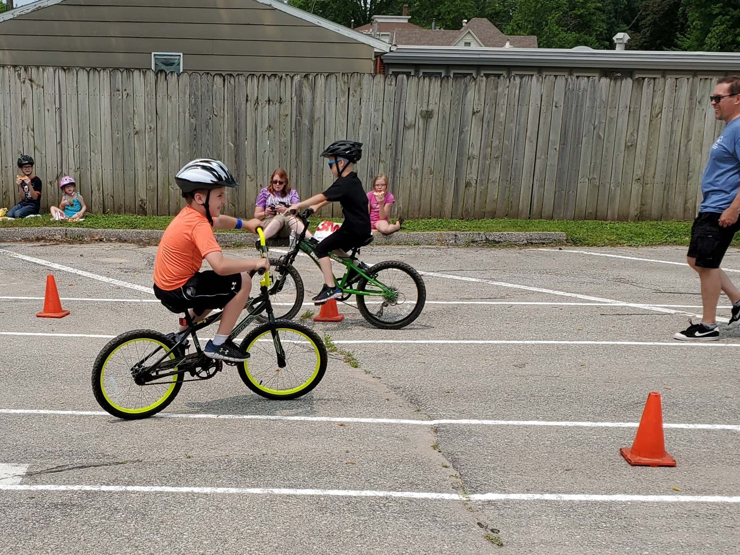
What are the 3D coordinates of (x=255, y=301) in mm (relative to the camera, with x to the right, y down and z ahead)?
(-861, 179, 5944)

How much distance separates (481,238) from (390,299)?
5.34m

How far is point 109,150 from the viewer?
559 inches

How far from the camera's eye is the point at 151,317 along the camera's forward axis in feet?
26.9

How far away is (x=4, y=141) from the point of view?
14.2m

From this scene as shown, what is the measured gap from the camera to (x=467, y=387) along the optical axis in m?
6.15

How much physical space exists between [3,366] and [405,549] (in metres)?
4.33

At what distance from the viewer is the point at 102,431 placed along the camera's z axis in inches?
203

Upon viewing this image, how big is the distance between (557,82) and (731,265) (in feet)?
15.6

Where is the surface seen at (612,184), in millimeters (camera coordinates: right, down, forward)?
(4408, -1685, 14481)

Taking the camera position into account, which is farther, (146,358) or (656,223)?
(656,223)

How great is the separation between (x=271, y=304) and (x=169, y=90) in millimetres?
8599

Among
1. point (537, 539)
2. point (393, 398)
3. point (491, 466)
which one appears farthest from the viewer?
point (393, 398)

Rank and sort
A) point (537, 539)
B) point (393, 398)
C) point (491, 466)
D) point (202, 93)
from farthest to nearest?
1. point (202, 93)
2. point (393, 398)
3. point (491, 466)
4. point (537, 539)

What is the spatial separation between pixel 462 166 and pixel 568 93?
2.25m

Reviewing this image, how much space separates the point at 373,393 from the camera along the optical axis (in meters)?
5.97

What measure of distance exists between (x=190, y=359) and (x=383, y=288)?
2835 millimetres

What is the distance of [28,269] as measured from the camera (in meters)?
10.4

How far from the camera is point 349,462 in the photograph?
469 centimetres

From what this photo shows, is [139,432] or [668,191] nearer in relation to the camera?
[139,432]

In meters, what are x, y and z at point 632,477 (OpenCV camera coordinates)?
(1.49, 1.14, 4.54)

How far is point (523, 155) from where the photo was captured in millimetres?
14321
